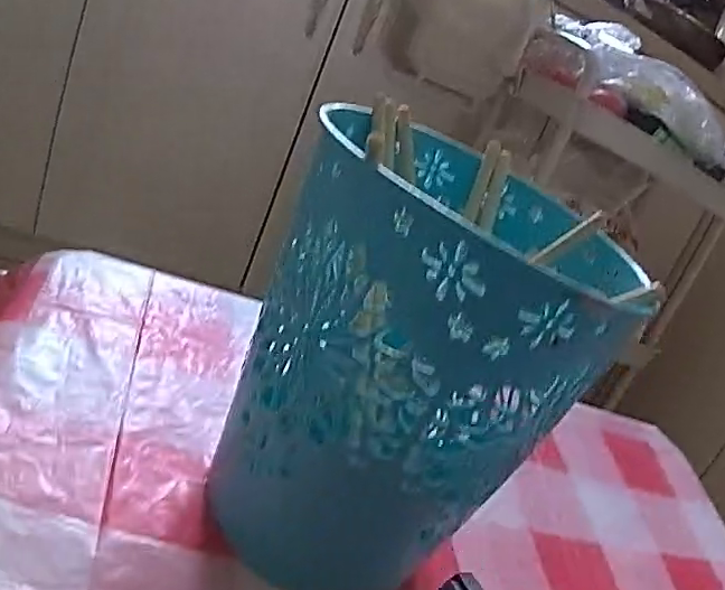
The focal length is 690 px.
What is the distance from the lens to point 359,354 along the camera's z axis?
0.200 metres

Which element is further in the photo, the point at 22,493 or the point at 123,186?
the point at 123,186

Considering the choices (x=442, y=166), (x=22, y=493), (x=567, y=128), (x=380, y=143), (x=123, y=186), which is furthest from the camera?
(x=123, y=186)

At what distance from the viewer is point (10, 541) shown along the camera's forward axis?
202 millimetres

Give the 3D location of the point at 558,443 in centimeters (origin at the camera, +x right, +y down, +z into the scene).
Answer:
(13.3, 9.3, 43.9)

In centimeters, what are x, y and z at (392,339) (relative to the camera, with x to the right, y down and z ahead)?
(0.8, 1.2, 19.4)

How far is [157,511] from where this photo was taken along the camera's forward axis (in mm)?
248

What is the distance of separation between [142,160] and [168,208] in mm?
93

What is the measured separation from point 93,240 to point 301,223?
98.9cm

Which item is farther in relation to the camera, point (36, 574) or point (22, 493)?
point (22, 493)

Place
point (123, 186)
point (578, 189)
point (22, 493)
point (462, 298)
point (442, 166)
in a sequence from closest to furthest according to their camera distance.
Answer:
point (462, 298)
point (22, 493)
point (442, 166)
point (578, 189)
point (123, 186)

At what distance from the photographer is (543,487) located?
15.30 inches

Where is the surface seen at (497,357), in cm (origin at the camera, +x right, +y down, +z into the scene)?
(3.7, 1.6, 18.8)

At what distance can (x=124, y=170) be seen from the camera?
1051mm

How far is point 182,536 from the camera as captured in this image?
0.243 metres

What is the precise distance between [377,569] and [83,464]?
4.84 inches

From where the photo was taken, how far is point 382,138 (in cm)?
26.3

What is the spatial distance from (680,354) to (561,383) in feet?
3.548

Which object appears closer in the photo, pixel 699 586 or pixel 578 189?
pixel 699 586

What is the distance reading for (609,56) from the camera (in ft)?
2.638

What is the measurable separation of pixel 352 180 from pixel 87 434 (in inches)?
6.30

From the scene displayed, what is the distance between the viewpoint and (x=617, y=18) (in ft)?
3.269

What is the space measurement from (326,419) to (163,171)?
0.931m
